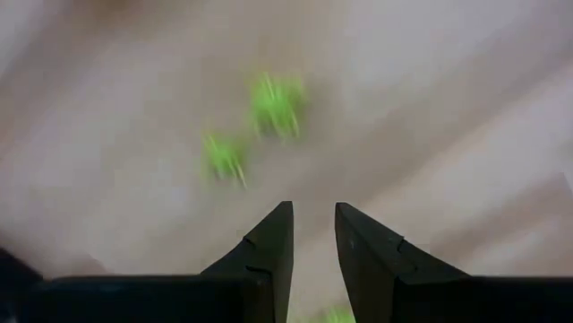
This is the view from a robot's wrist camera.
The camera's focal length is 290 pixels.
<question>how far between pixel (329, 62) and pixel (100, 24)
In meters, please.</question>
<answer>0.105 meters</answer>
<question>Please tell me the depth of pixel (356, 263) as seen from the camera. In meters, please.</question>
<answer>0.083 meters</answer>
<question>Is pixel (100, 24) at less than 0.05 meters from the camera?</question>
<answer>no</answer>
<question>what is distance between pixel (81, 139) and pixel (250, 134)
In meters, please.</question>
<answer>0.087 meters</answer>
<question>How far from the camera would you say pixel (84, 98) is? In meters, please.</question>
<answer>0.140 meters</answer>
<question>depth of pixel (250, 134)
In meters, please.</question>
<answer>0.147 meters</answer>
